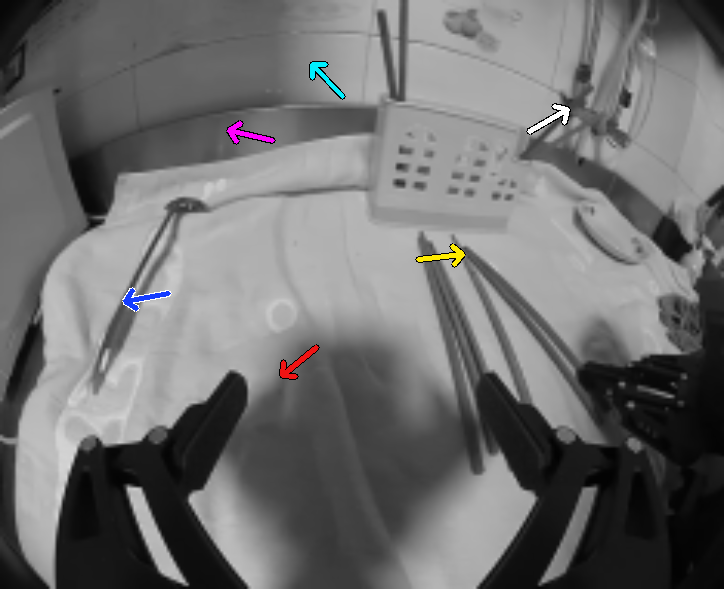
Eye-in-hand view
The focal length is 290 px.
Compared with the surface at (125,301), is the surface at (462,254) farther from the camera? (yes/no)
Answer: yes
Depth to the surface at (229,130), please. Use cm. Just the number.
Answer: 29
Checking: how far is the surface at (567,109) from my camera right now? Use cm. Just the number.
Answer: 19
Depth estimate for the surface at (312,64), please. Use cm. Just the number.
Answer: 28
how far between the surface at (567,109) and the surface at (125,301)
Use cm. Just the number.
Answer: 46
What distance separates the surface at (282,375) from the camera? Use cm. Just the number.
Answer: 18
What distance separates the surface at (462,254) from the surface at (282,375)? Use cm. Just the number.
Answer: 22
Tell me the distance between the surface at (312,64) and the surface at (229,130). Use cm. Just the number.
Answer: 14
